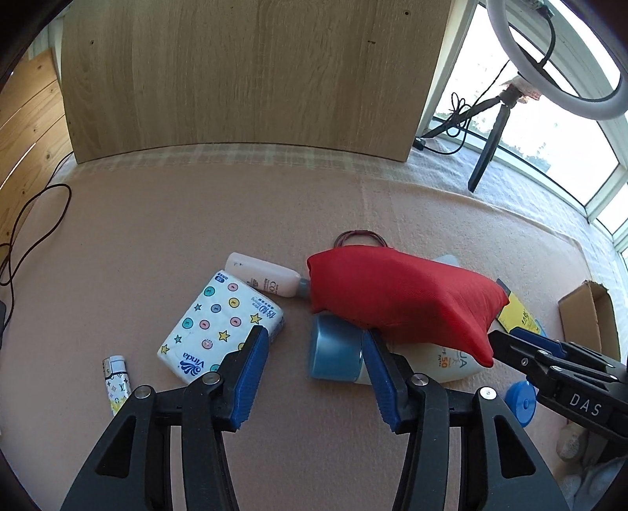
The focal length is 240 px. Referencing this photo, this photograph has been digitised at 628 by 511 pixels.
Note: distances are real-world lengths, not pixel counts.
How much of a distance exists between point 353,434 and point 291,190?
223 mm

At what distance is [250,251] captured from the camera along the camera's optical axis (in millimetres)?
195

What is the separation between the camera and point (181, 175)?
9.22 inches

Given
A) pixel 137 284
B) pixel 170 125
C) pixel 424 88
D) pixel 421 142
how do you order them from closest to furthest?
pixel 137 284 < pixel 424 88 < pixel 170 125 < pixel 421 142

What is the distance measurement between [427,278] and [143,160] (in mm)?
354

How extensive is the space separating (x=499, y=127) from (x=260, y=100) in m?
0.34

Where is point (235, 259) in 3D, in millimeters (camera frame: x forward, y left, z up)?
(167, 57, 6)

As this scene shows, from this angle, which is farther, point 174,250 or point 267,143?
point 267,143

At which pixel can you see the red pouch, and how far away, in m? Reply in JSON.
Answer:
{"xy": [400, 299], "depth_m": 0.104}

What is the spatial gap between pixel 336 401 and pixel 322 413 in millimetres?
13

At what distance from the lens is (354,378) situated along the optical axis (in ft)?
0.45

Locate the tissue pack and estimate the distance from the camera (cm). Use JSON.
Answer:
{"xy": [224, 318], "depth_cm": 13.7}

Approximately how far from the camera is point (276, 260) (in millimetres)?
195

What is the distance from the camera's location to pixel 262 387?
0.14m

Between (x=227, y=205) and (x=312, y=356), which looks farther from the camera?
(x=227, y=205)

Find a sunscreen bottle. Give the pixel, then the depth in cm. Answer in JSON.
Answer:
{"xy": [451, 362], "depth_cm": 14.4}

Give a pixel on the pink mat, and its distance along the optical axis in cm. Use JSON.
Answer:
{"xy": [157, 236], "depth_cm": 19.0}

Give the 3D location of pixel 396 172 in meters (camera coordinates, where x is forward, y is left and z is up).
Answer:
(0.284, -0.104, 0.123)

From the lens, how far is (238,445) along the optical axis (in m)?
0.12

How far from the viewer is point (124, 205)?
20.3cm

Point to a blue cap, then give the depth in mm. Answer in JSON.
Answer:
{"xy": [334, 354], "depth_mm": 135}

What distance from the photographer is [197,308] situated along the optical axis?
0.14 m
